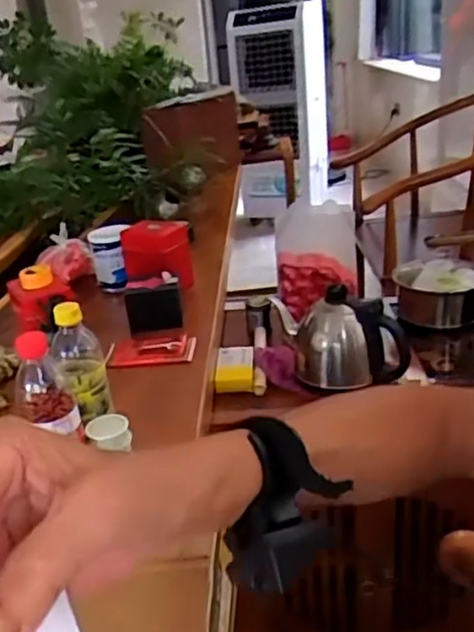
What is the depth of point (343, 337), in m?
0.982
